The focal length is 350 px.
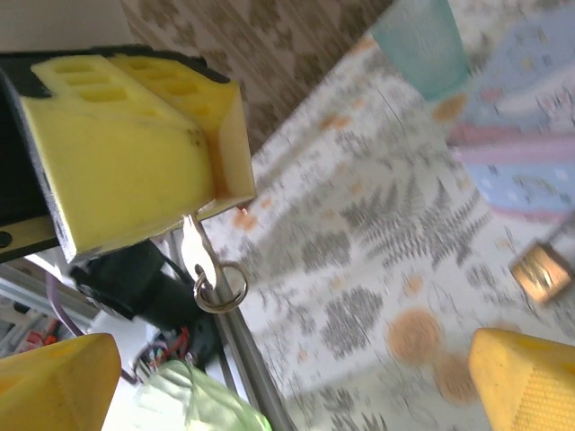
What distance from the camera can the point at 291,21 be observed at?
0.703 meters

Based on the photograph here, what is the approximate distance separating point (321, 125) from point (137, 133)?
20.52 inches

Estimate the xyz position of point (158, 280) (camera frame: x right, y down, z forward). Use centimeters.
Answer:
(-15.9, 7.9, 42.2)

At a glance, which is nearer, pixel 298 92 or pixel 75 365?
pixel 75 365

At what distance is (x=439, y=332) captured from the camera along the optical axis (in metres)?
0.237

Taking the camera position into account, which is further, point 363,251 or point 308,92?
point 308,92

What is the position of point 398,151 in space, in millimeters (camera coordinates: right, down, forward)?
(120, -71, 389)

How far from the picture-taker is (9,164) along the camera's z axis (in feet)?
0.364

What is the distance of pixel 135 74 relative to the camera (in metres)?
0.091

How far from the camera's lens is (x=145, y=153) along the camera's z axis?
68mm

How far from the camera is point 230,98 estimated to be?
0.283 ft

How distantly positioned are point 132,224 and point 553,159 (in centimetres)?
21.4

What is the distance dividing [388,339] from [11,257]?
233 mm

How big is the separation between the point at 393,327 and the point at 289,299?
0.126 m

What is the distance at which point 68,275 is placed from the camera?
36.2 centimetres

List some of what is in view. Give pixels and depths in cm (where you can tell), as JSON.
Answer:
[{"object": "padlock", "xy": [542, 271], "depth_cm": 20.0}, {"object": "key", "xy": [199, 256]}, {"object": "cloth", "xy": [359, 224], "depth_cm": 35.8}]

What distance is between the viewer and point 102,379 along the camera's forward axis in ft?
0.288

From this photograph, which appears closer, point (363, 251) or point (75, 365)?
point (75, 365)
